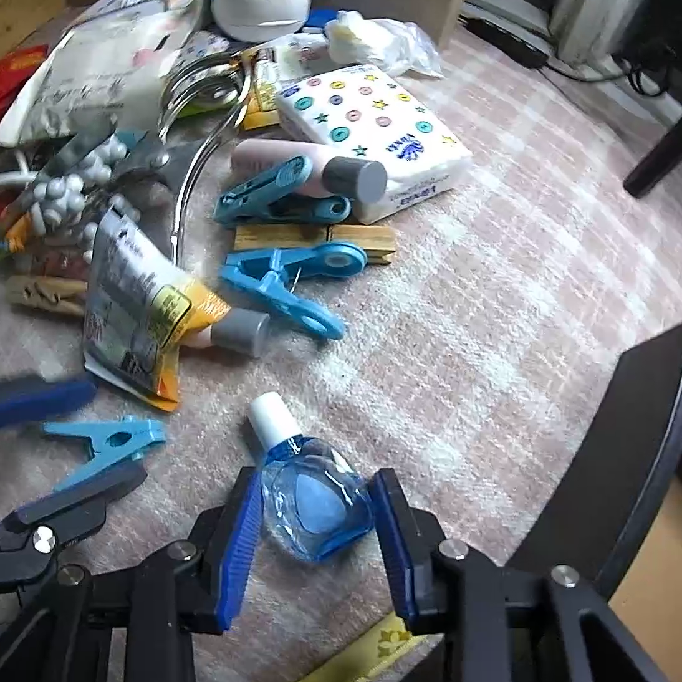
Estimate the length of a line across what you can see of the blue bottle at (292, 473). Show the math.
Real size ≈ 5.1 cm
Edges: (248, 411), (344, 545)
Apparent size = √((344 − 248)² + (545 − 411)²) = 165 px
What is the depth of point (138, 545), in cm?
12.2
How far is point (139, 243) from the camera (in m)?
0.106
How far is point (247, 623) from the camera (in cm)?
11.5
